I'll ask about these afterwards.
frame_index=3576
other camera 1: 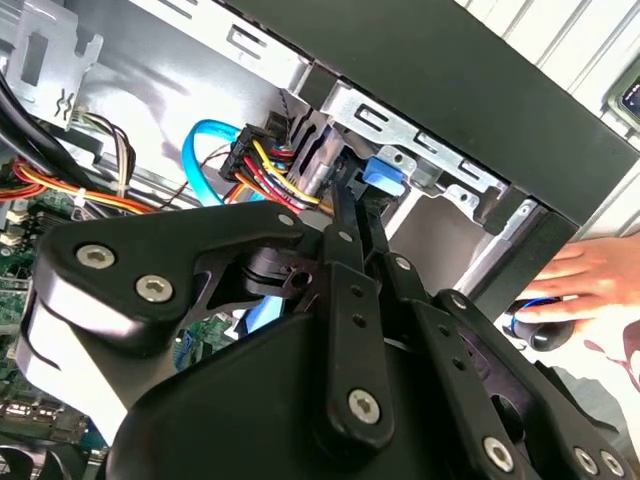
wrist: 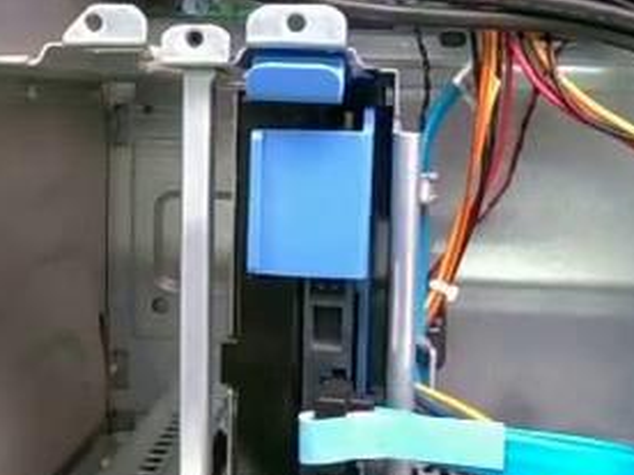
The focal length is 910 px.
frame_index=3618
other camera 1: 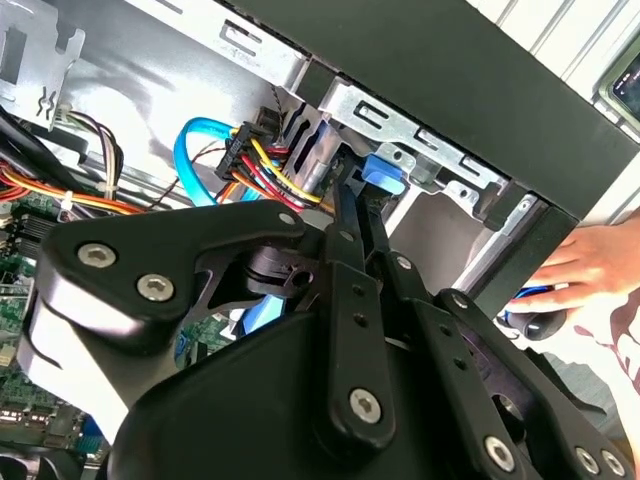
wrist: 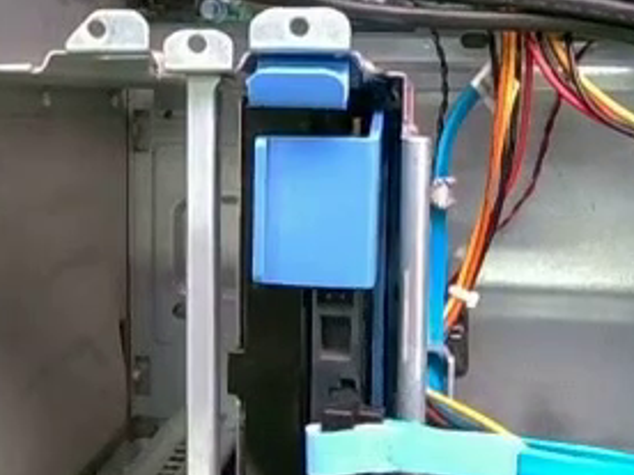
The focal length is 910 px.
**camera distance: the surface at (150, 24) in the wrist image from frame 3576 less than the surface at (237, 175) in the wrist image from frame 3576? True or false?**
false

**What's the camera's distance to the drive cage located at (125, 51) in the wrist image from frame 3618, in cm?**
roughly 16.2 centimeters

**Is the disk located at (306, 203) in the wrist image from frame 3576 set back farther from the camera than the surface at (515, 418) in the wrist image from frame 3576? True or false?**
false

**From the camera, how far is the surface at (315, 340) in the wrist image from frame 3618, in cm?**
roughly 16.4 centimeters

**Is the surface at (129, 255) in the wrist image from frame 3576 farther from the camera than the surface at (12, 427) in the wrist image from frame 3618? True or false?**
true

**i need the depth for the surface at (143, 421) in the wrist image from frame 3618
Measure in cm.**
roughly 32.2 centimeters

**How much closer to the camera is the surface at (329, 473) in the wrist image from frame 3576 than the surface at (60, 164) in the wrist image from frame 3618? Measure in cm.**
8.5 centimeters

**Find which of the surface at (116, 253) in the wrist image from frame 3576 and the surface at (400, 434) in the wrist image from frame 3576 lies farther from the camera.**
the surface at (116, 253) in the wrist image from frame 3576

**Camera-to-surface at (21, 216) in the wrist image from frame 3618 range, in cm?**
roughly 23.0 centimeters

